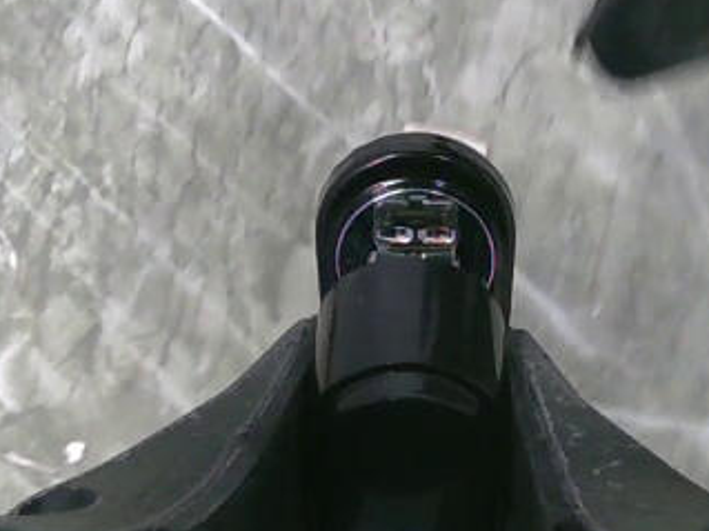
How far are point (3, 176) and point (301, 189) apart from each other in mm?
105

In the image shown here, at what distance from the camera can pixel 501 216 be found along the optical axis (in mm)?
154

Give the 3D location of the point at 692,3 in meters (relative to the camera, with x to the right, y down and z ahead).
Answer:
(0.051, -0.039, 0.125)

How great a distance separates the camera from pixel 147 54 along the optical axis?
325 mm

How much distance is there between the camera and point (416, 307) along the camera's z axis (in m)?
0.117

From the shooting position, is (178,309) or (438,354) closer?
(438,354)

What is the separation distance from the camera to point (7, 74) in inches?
12.91

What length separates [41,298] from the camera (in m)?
0.310

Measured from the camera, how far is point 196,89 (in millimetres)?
321

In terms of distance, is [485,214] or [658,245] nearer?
[485,214]

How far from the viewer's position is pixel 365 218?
15.4 cm

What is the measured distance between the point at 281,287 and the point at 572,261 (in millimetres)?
101

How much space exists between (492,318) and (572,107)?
205mm

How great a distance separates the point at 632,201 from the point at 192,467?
0.244 metres

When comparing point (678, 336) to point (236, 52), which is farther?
point (236, 52)

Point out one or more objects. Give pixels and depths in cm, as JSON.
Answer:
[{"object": "stapler", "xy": [414, 287], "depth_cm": 12.0}]

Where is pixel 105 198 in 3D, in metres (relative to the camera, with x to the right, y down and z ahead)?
(-0.086, -0.024, 0.315)

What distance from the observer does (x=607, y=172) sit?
303 mm
